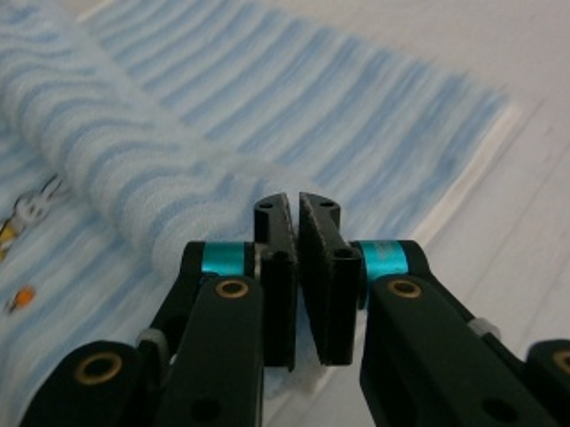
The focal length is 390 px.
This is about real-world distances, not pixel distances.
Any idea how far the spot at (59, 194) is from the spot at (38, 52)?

Approximately 8.7 centimetres

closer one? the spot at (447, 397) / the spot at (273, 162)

The spot at (447, 397)

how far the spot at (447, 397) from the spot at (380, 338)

Approximately 2.0 centimetres

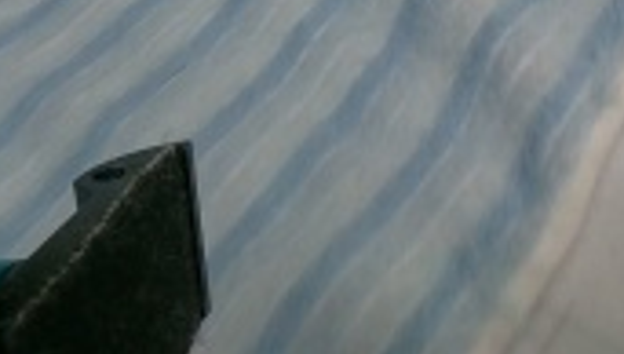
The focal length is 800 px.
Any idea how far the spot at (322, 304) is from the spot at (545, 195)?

Approximately 4.5 centimetres

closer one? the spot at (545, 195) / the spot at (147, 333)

The spot at (147, 333)

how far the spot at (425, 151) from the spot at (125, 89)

Approximately 6.3 centimetres

